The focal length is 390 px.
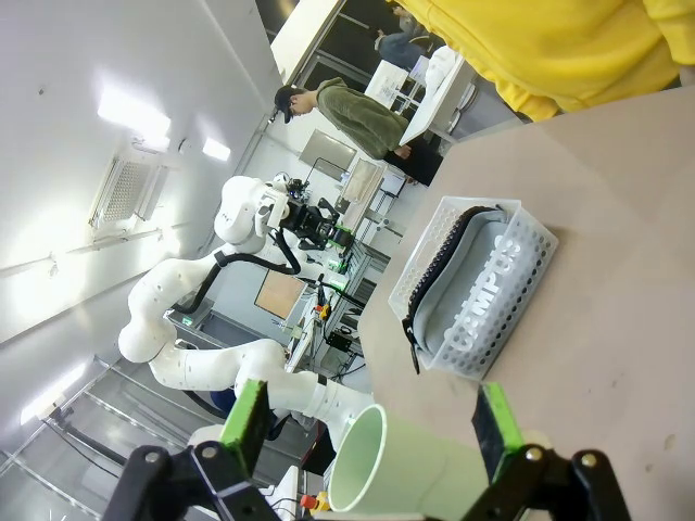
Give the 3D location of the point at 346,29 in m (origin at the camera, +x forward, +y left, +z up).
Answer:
(4.949, 0.019, 3.416)

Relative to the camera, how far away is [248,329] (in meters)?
5.237

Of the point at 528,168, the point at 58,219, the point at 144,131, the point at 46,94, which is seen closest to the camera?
the point at 528,168

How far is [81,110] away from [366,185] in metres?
1.782

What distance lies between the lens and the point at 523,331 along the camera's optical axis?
404 mm

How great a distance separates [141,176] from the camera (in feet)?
8.939

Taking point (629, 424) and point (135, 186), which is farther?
point (135, 186)

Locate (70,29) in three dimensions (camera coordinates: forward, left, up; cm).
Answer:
(132.9, 136.9, 117.3)

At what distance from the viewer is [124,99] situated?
210.7cm

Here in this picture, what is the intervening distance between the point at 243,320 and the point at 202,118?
2.839 meters

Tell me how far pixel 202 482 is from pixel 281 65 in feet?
18.441

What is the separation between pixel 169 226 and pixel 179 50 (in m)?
1.982

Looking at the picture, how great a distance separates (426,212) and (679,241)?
2.571ft

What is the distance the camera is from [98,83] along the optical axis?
1780 millimetres

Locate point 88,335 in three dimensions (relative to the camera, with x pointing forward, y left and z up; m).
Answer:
(2.990, 2.346, -0.614)

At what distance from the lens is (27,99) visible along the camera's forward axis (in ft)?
4.346

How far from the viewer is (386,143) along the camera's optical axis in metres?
2.163

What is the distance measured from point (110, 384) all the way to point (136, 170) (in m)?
2.180

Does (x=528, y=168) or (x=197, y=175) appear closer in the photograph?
(x=528, y=168)

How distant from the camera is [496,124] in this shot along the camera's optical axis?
10.056 feet

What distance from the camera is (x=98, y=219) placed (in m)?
2.419

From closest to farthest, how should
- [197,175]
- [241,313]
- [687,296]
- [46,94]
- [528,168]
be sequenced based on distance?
[687,296]
[528,168]
[46,94]
[197,175]
[241,313]

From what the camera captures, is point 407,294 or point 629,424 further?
point 407,294
